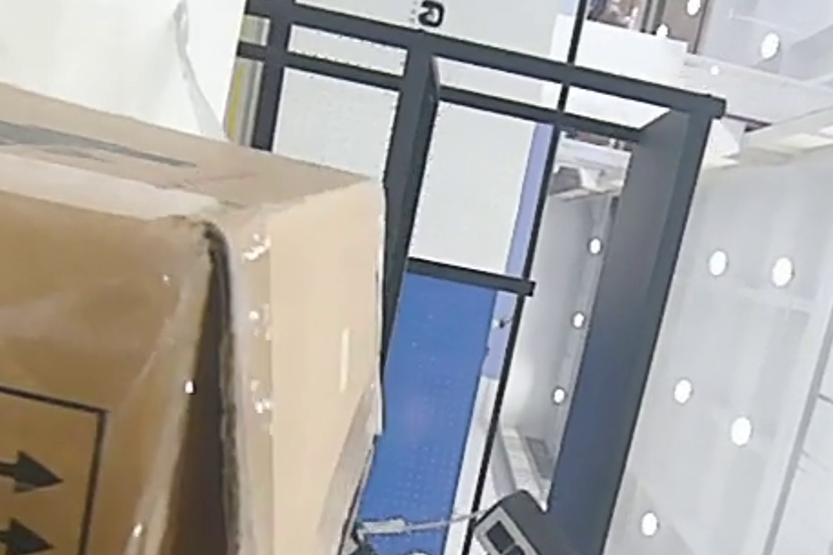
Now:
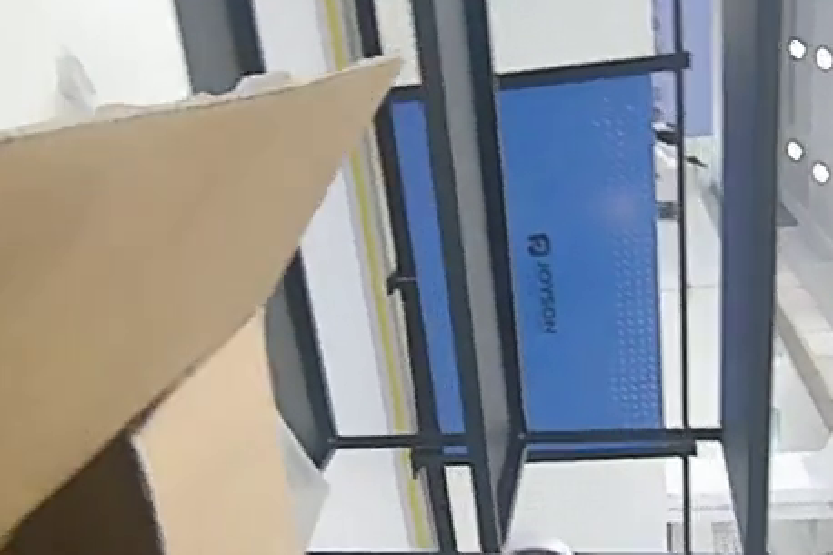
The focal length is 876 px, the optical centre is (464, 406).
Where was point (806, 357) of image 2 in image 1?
out of view
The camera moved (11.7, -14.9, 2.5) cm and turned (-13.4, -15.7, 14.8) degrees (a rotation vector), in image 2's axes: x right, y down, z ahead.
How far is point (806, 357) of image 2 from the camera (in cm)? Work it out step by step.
Same point in image 1: out of view, so can't triangulate
Depth: about 655.1 cm
